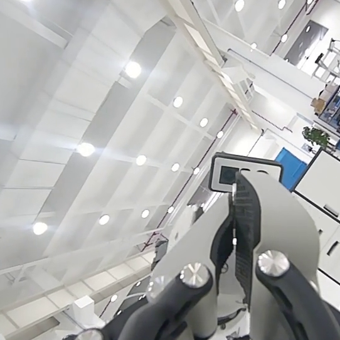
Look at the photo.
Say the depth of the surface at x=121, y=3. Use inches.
I'd say 152.5 in.
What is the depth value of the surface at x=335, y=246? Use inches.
Its depth is about 71.4 in.
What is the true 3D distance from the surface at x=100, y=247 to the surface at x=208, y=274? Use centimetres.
Close to 692.1 cm.
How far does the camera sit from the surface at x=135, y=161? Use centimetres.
600.2 cm, roughly.
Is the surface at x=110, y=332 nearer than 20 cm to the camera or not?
yes
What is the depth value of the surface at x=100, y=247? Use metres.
Approximately 6.659 m.
